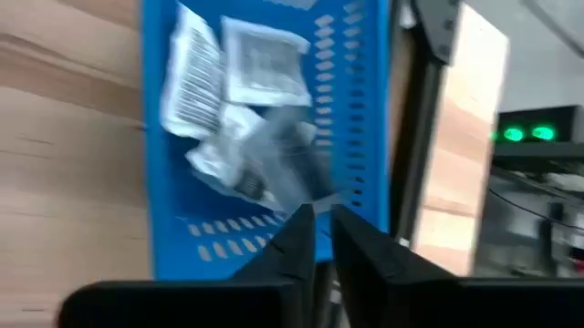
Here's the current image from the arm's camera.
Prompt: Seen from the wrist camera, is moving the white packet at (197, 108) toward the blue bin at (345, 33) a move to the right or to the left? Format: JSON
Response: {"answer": "right"}

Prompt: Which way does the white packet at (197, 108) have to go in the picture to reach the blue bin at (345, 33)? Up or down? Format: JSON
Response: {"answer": "up"}

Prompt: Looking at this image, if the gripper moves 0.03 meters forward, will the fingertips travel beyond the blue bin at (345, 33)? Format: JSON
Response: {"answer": false}

